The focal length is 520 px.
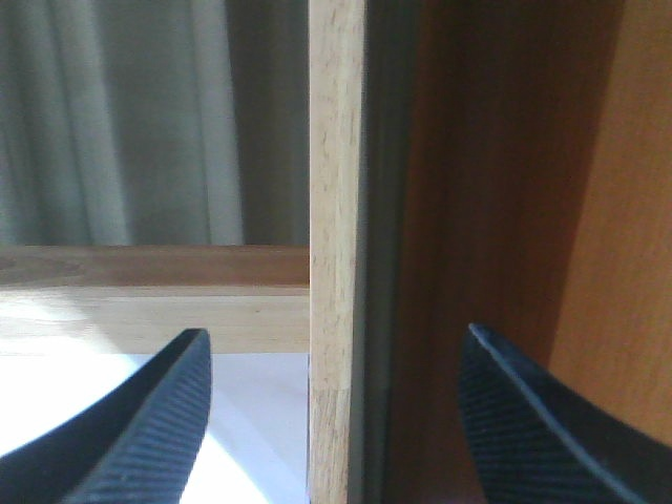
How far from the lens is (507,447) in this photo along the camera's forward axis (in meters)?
0.093

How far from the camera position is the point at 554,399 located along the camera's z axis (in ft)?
0.279

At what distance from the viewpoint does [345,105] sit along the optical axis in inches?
5.63

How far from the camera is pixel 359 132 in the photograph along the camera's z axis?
0.459 feet

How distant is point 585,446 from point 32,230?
2.103 feet

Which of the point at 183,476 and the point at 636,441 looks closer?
the point at 636,441

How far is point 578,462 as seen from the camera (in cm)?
6.8

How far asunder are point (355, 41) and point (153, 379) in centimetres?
9.6

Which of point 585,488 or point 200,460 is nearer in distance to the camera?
point 585,488

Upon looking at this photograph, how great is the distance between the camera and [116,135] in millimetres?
580

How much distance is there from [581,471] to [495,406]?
0.104 ft

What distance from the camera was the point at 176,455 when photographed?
9.7 centimetres

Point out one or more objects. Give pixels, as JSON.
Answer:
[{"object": "grey curtain", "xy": [127, 117]}, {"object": "brown wooden panel", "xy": [494, 189]}]

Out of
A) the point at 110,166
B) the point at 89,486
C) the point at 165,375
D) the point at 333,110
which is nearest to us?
the point at 89,486

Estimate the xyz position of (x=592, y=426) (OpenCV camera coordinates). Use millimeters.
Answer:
(38, 28, 77)

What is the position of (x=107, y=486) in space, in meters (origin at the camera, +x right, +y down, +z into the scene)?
(-0.030, 0.033, 0.069)

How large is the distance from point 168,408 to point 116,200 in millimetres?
565

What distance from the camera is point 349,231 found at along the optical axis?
15.1cm
